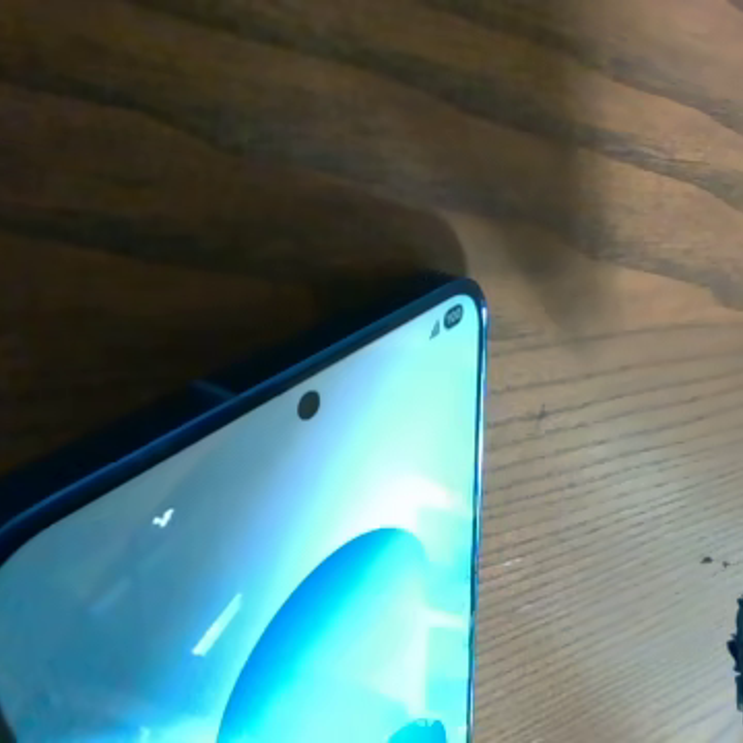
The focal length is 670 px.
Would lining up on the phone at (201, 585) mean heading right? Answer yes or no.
No.

